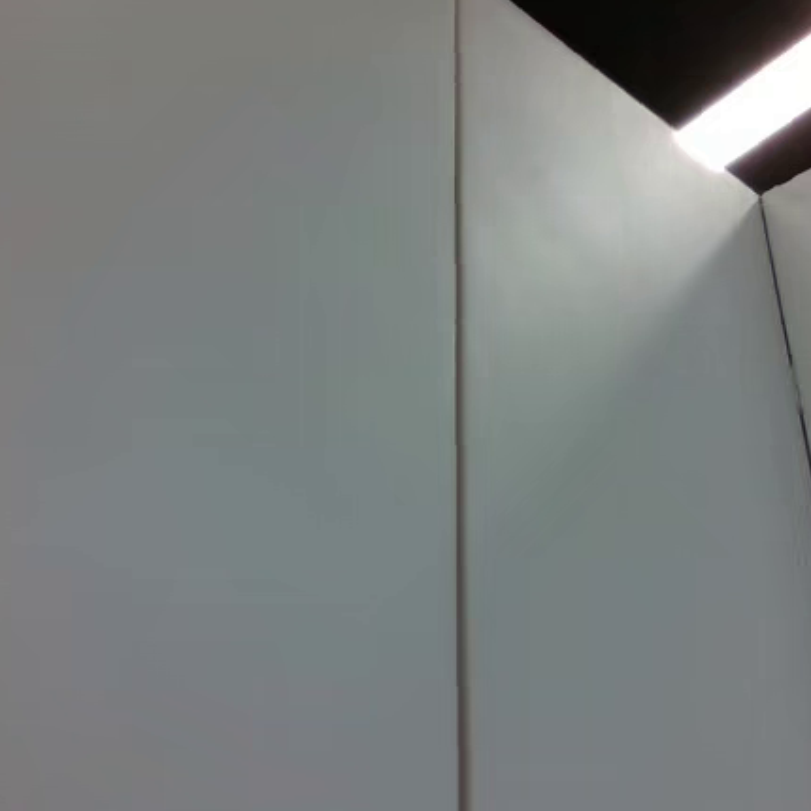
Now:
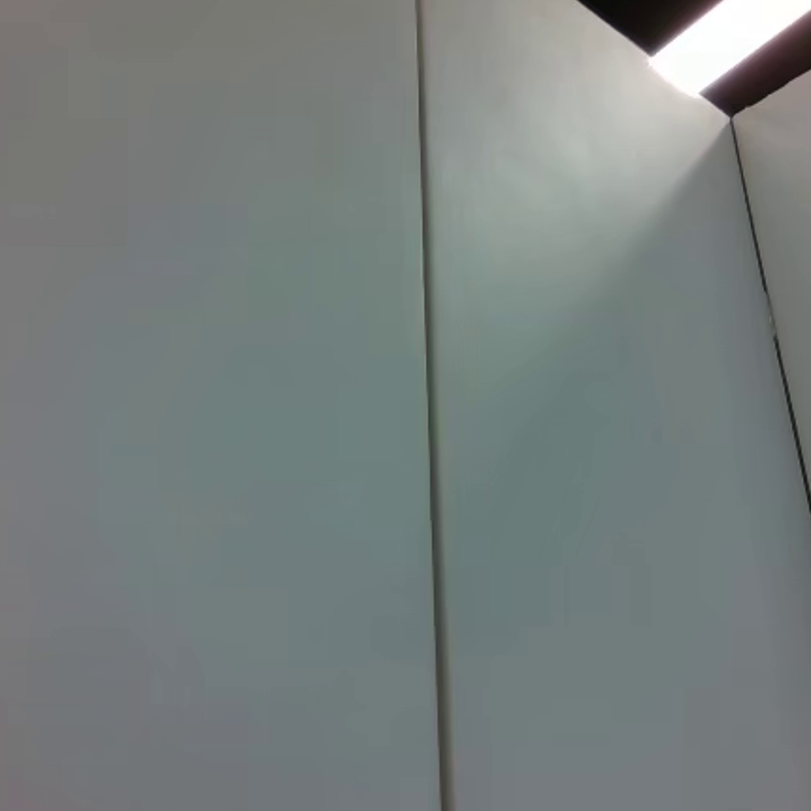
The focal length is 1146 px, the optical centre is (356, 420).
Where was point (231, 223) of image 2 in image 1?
[273, 291]
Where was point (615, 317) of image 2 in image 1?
[643, 390]
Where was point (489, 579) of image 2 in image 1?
[515, 647]
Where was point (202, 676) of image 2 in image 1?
[233, 734]
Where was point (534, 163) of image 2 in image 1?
[566, 238]
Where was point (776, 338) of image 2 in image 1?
[801, 414]
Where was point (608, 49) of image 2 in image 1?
[639, 129]
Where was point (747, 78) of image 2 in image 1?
[774, 155]
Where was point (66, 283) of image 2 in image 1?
[116, 347]
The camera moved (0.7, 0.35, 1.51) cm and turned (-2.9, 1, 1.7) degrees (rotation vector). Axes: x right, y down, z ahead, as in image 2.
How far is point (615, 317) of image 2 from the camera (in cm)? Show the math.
Match in image 1: (643, 390)
Lens distortion: small
Without the rotation = (643, 390) rotated by (2.9, -1, -1.7) degrees = (621, 324)
Parallax in y = 324 − 317 = 7 px, too small to triangulate
Depth by eye ≈ 81.2 cm
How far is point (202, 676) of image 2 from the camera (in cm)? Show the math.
Match in image 1: (233, 734)
Lens distortion: small
Without the rotation = (233, 734) rotated by (2.9, -1, -1.7) degrees = (223, 677)
Parallax in x = 223 − 202 = 21 px
Pixels from centre = 223 − 356 = -133 px
Depth = (focal length × move right − pixels from centre × move ahead) ÷ parallax = (1146 × 0.7 − (-133) × 1.51) ÷ 21 = (802.2 − (-200.83)) ÷ 21 = 1003.03 ÷ 21 = 47.8 cm
